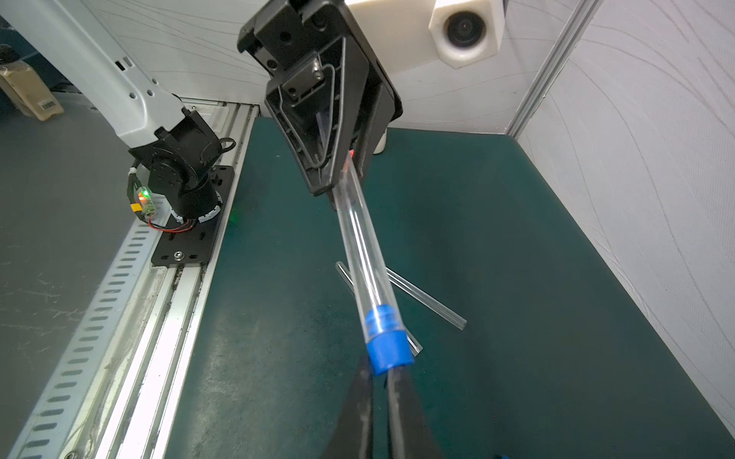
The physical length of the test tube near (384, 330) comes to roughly 3 in.
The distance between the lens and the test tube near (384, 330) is 4 in.
